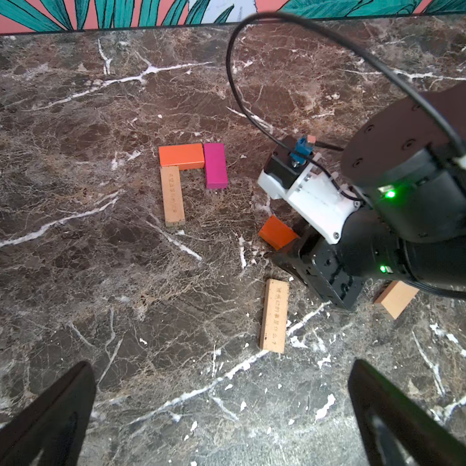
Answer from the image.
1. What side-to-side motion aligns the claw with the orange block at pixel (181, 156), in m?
0.051 to the left
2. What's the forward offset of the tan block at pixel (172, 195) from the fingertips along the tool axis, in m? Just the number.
0.253
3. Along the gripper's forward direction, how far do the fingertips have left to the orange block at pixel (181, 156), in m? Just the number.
0.294
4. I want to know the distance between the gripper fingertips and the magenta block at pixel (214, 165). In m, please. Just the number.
0.291
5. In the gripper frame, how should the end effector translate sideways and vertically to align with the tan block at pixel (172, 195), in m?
0.059 to the left, then 0.030 down
